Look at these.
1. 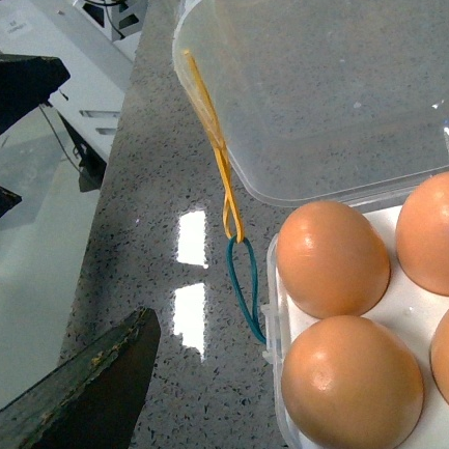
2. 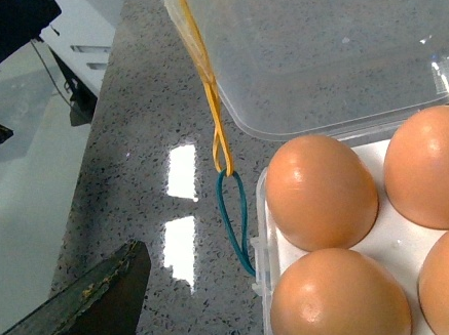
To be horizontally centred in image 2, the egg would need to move left.
